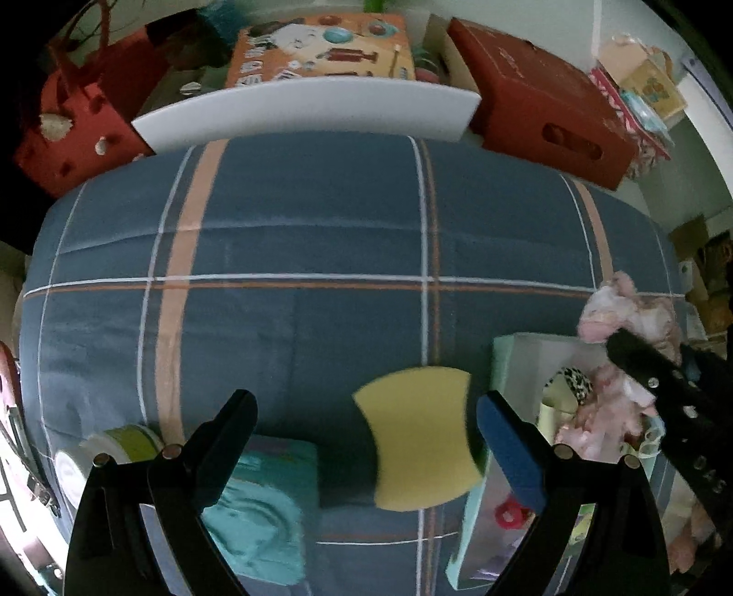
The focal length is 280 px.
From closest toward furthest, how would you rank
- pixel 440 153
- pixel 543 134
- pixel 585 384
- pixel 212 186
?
pixel 585 384 → pixel 212 186 → pixel 440 153 → pixel 543 134

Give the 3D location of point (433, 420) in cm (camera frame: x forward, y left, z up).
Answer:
(15.1, -3.9, -6.0)

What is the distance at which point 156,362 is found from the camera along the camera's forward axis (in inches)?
6.79

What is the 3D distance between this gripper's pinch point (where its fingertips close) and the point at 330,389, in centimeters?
5.6

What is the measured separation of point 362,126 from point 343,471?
0.32 metres

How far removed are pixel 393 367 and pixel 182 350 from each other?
6.09 inches

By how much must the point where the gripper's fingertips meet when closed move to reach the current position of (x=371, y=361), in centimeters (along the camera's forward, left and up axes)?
(5.4, -0.4, 0.5)

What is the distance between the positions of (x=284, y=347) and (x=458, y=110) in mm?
293

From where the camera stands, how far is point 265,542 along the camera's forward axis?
0.275 feet

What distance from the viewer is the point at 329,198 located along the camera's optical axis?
20.9 cm

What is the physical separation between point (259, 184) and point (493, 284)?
0.21 m

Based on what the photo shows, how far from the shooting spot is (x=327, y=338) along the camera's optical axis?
0.19 metres

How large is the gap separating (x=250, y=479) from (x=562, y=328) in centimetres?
24.5

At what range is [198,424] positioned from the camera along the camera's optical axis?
16.8cm

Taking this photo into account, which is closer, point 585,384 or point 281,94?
point 585,384

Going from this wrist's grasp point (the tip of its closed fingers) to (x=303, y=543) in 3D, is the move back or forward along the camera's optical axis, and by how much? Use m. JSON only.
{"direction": "back", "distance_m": 0.039}

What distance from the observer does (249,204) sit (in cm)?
20.4

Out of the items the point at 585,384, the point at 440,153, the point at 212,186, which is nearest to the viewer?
the point at 585,384

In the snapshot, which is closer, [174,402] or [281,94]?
[174,402]

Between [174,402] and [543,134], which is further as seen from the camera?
[543,134]

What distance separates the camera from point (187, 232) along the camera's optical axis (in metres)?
0.20

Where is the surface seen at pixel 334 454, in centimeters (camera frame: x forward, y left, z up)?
(17.1, 2.0, -9.2)

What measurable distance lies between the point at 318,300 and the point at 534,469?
0.532 ft

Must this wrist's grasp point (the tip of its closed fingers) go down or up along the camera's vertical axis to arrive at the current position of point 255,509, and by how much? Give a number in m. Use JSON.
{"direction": "down", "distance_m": 0.043}

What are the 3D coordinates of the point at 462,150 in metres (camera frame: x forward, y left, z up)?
(0.233, -0.096, 0.164)

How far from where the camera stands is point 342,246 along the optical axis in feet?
0.66

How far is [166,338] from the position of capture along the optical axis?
0.580 feet
